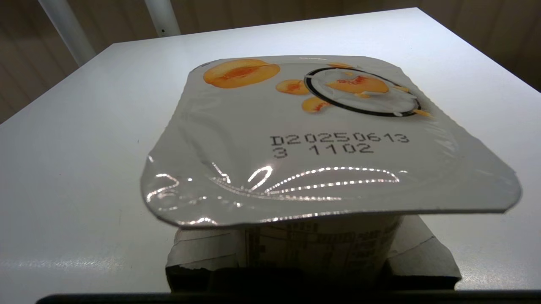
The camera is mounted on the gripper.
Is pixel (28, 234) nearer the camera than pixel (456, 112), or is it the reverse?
Measured from the camera, the closer of pixel (28, 234) and pixel (456, 112) is pixel (28, 234).
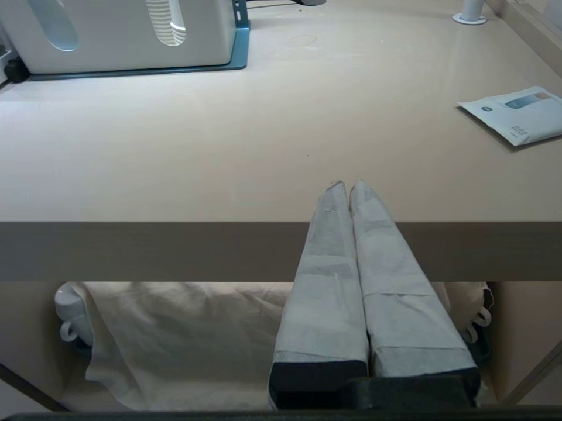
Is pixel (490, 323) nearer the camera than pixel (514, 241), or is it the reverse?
Measured from the camera, the closer of pixel (490, 323) and pixel (514, 241) is pixel (514, 241).
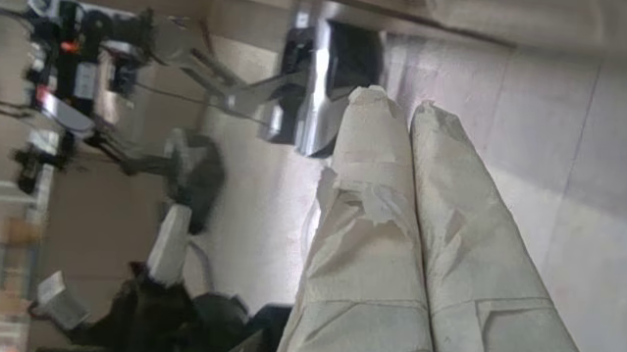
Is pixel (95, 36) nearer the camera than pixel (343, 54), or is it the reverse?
Measured from the camera, the closer of pixel (95, 36) and pixel (343, 54) is pixel (95, 36).
